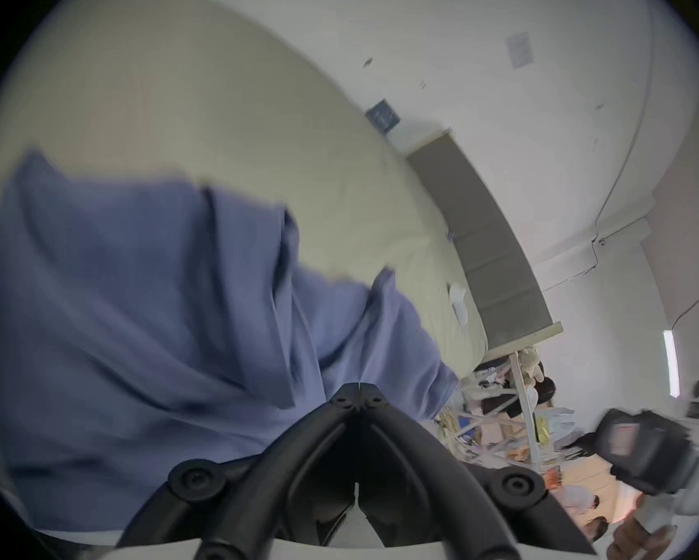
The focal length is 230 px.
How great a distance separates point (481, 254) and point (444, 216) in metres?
0.259

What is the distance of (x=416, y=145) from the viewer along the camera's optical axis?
1207 millimetres

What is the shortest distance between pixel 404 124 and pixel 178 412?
1.434m

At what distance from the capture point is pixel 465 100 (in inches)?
37.32

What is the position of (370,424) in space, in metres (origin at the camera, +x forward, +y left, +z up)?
(0.072, -0.007, -0.051)

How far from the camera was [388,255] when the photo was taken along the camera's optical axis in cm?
41.1

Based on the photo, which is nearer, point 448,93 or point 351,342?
point 351,342

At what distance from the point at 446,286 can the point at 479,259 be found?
1.019 ft

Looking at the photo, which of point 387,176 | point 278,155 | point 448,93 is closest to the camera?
point 278,155

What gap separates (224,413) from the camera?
0.100 m

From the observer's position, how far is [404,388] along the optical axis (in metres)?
0.180

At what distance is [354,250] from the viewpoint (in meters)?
0.315

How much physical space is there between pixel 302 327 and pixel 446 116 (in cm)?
145.6

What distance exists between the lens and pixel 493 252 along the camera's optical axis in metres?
0.840

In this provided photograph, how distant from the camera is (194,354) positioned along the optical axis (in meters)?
0.104

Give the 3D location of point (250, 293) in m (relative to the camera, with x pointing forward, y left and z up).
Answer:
(0.116, 0.052, -0.007)

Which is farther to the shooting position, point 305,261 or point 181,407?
point 305,261

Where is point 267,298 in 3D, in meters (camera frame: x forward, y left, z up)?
(0.122, 0.045, -0.010)

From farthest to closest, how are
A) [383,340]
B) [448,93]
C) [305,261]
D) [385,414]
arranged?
[448,93] → [305,261] → [383,340] → [385,414]

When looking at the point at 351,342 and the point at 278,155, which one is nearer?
the point at 351,342

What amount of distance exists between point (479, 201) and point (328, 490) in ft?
3.708

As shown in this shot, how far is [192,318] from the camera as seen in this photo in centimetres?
10.7

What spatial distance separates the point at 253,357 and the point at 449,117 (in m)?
1.500
